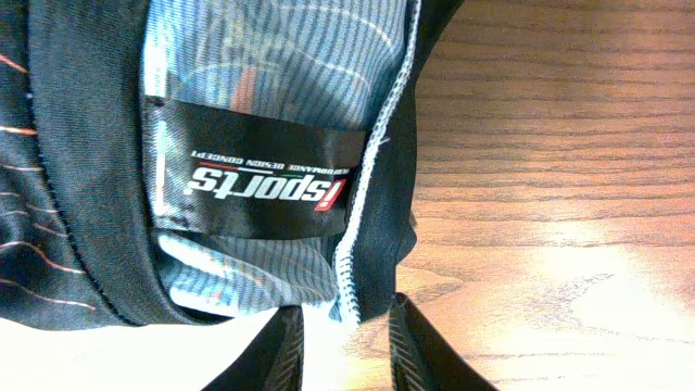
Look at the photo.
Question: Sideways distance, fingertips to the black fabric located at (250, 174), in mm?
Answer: 20 mm to the left

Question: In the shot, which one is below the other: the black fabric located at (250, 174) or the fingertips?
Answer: the fingertips

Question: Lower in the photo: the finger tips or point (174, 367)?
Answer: point (174, 367)

